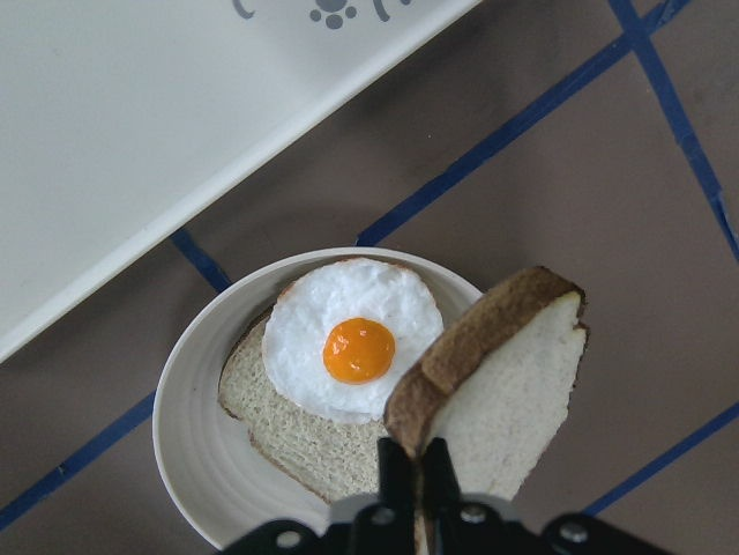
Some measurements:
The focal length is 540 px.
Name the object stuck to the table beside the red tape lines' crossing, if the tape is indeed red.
The tape lines on the table are blue, not red.
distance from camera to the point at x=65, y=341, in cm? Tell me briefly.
Close to 27.5 centimeters.
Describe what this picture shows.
A black gripper holds a slice of bread beside a fried egg on another slice in a pale round dish, with a white tray nearby on a brown surface marked with tape.
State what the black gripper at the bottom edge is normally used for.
grasping and holding objects
